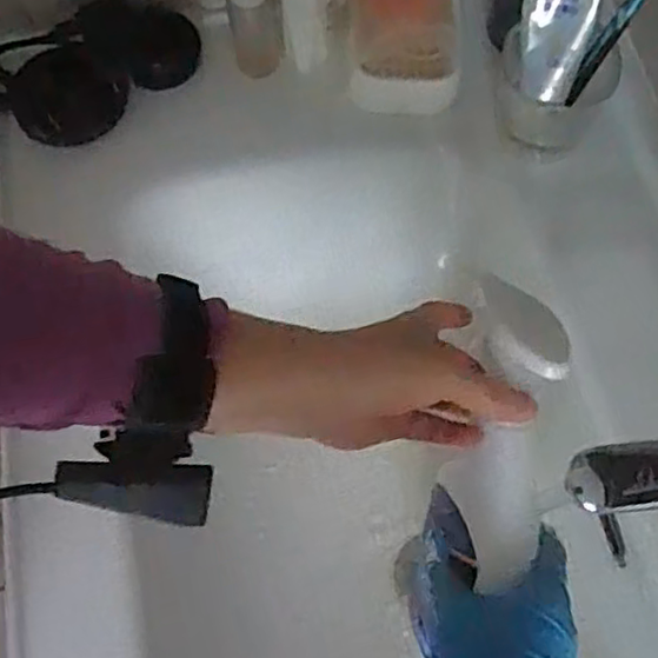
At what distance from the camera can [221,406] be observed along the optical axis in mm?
362

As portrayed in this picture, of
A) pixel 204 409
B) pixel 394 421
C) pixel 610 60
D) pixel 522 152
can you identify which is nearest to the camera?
pixel 204 409

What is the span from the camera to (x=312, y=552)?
62.5 centimetres

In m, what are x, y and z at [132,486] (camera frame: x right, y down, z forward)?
(-0.089, 0.072, 0.361)

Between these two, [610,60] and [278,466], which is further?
[278,466]

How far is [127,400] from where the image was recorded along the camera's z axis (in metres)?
0.347

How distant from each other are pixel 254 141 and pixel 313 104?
6.1 centimetres

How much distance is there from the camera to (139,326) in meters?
0.354

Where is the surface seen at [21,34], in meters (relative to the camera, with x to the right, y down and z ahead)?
(-0.243, -0.234, 0.612)

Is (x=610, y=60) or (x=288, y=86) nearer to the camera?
(x=610, y=60)

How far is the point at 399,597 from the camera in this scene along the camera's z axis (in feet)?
2.000

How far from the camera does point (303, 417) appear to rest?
389mm

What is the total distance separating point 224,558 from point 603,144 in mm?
433

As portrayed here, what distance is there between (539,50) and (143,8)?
313mm

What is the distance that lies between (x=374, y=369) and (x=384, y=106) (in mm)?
284

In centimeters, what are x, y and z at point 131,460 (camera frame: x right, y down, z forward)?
(-9.0, 5.9, 35.9)

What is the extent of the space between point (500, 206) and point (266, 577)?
347 mm

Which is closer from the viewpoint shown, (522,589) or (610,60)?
(522,589)

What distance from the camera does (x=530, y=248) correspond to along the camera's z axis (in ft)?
1.971

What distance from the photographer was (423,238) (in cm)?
63.2

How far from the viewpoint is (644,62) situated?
522 mm

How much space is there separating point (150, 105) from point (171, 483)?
1.250 ft

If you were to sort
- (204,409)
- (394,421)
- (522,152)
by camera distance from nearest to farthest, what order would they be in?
(204,409), (394,421), (522,152)
